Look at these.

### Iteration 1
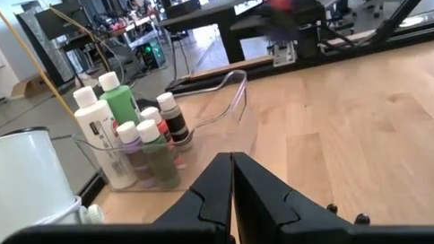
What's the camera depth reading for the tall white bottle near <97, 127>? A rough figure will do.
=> Around 16 in.
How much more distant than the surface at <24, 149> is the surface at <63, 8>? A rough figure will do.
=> Around 150 in.

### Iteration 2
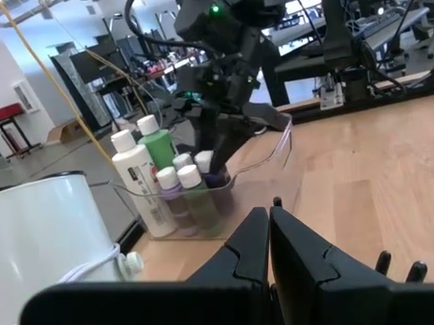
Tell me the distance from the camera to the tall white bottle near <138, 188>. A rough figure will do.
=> Around 17 in.
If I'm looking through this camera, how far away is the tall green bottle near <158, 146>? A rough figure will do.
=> Around 18 in.
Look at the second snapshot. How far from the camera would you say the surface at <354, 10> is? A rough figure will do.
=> Around 25 in.
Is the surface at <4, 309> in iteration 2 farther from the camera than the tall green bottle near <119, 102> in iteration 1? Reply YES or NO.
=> NO.
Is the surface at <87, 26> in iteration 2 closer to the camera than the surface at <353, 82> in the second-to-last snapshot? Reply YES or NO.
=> NO.
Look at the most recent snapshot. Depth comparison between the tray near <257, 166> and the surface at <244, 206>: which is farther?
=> The tray near <257, 166>.
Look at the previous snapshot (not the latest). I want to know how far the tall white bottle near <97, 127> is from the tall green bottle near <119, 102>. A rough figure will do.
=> Around 2 in.
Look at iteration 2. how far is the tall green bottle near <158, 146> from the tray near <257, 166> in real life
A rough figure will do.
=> Around 8 in.
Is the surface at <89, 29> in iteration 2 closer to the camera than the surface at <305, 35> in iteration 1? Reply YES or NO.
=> NO.
